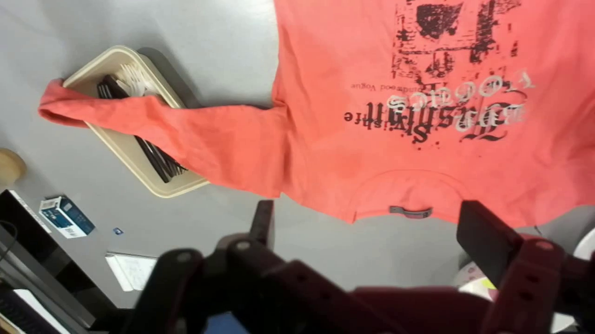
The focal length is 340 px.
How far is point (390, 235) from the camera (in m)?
0.598
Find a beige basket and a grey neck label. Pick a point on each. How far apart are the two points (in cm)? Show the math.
Beige basket: pixel (128, 150), depth ≈ 54.5 cm
Grey neck label: pixel (410, 214), depth ≈ 53.9 cm
Difference across the image ≈ 45.9 cm
Depth difference = 54.5 - 53.9 = 0.6 cm
Total distance = sqrt(difference across the image^2 + depth difference^2) = sqrt(45.9^2 + 0.6^2) = 45.9 cm
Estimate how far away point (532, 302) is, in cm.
8.3
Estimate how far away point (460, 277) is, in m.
0.569
